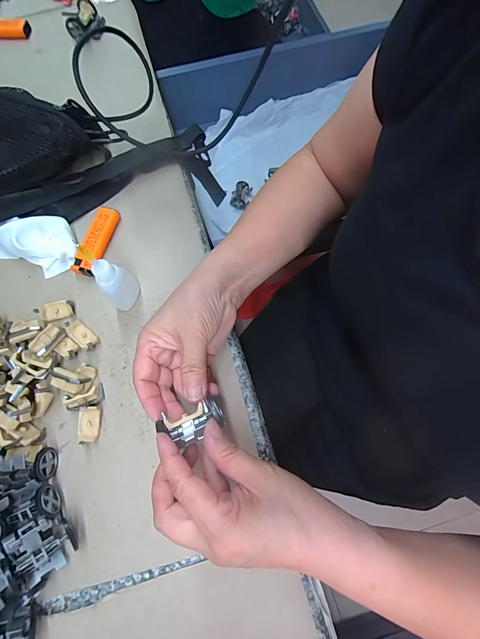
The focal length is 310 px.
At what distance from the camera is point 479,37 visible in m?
0.154

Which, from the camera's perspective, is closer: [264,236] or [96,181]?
[264,236]

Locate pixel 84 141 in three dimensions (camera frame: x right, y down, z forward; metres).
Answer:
(-0.170, -0.192, 0.346)

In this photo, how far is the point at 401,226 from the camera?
194mm

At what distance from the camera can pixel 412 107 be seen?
0.610 feet

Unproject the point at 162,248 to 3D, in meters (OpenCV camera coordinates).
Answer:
(-0.087, -0.078, 0.350)

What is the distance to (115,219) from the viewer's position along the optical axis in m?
0.352

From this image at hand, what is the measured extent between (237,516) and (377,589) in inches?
3.77

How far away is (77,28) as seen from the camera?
44.5 cm

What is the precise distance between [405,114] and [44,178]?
1.164 feet

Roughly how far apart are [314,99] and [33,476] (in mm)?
846

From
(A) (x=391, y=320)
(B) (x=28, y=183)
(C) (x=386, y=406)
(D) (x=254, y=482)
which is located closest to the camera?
(D) (x=254, y=482)

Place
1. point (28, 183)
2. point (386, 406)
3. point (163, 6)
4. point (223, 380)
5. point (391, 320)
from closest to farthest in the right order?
point (391, 320), point (386, 406), point (223, 380), point (28, 183), point (163, 6)

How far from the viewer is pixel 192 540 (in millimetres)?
183

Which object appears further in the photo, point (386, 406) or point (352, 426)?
point (352, 426)

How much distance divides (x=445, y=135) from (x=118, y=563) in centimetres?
37.5

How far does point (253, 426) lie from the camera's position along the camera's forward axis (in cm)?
28.6

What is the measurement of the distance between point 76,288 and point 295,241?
23.9 centimetres

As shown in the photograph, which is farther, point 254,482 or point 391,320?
point 391,320

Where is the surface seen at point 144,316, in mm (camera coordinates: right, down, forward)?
(-100, -2, 323)

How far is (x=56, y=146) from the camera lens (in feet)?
1.103

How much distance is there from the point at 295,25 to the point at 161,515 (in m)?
2.049

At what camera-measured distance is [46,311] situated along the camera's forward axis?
31.8 centimetres
